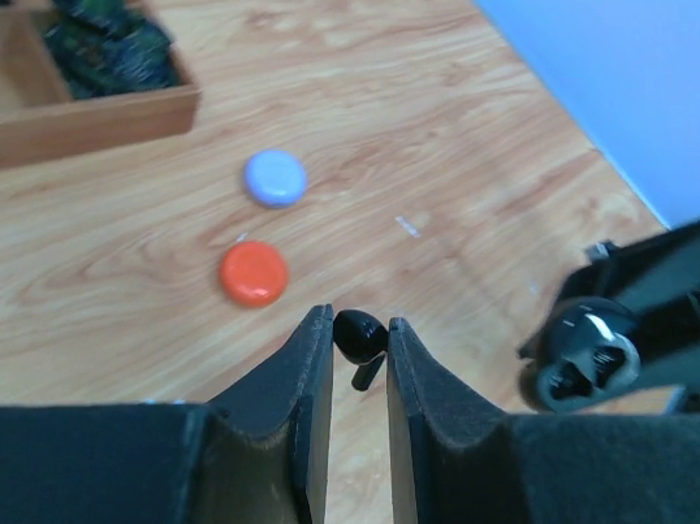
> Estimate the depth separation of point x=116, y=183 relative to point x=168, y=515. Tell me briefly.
Approximately 0.335 m.
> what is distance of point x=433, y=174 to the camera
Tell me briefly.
0.517 m from the camera.
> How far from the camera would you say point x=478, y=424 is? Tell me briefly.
Close to 0.070 m.
